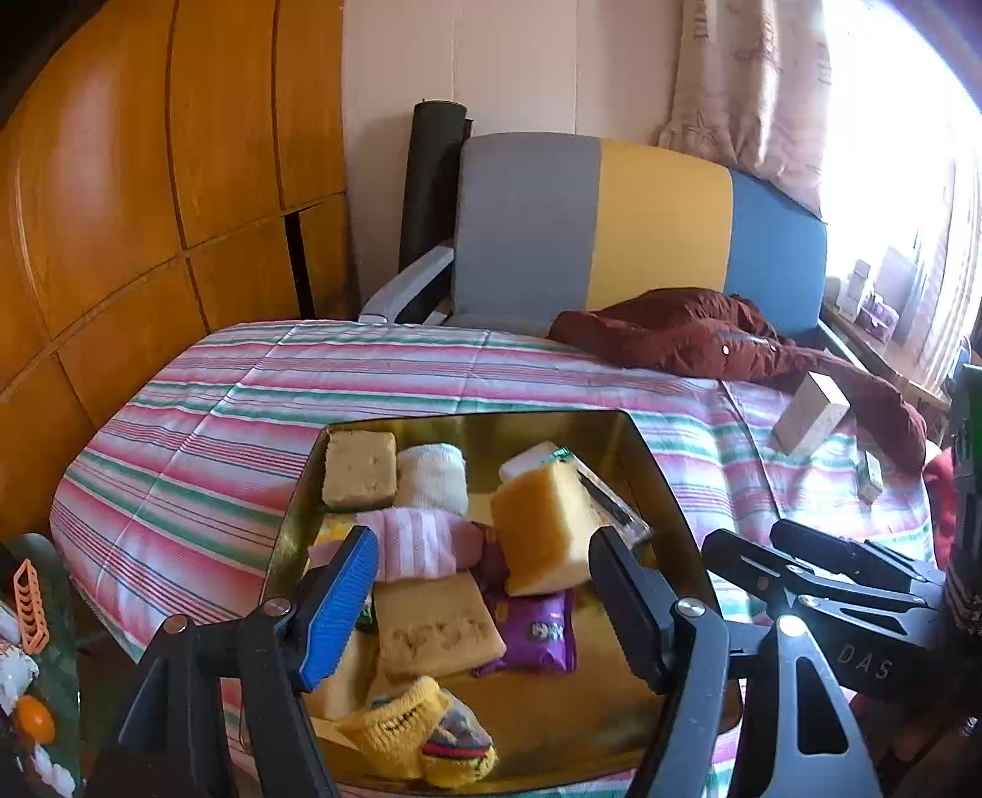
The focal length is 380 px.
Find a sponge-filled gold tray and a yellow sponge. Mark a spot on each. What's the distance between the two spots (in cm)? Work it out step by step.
Sponge-filled gold tray: pixel (584, 724), depth ~ 17.6 cm
Yellow sponge: pixel (544, 514), depth ~ 21.5 cm
Offset in the image plane ~ 13.8 cm
Depth offset = 21.5 - 17.6 = 3.9 cm
Straight-line distance = sqrt(offset in the image plane**2 + depth offset**2) = sqrt(13.8**2 + 3.9**2) = 14.3 cm
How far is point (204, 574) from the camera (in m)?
0.240
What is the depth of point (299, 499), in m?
0.257
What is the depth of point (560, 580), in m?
0.204
